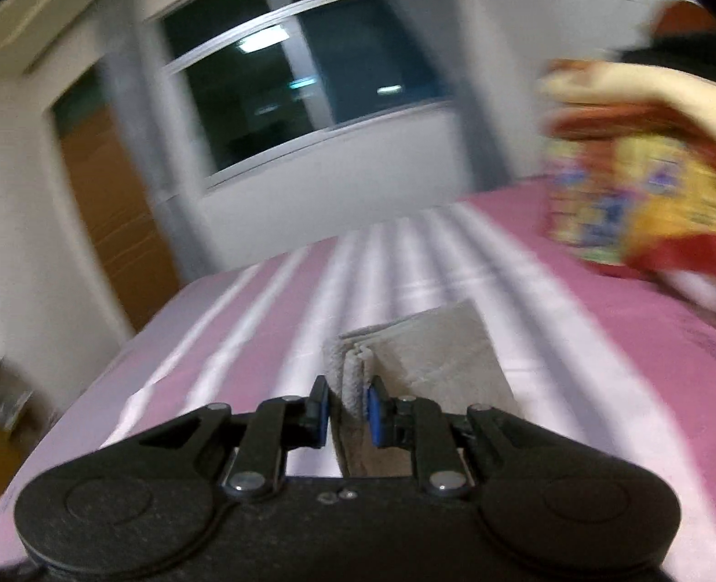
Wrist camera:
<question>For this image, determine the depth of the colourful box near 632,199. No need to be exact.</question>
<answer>The colourful box near 632,199 lies at roughly 0.4 m from the camera.</answer>
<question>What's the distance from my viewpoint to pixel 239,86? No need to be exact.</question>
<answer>Measured from the camera, pixel 239,86 is 1.7 m away.</answer>
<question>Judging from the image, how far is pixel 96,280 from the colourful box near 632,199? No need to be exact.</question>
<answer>The Euclidean distance from pixel 96,280 to the colourful box near 632,199 measures 2.9 m.</answer>
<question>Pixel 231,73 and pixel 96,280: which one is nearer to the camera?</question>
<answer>In the comparison between pixel 231,73 and pixel 96,280, the closer to the camera is pixel 231,73.</answer>
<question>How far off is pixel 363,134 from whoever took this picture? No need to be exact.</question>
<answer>Pixel 363,134 sits 1.8 m from the camera.</answer>
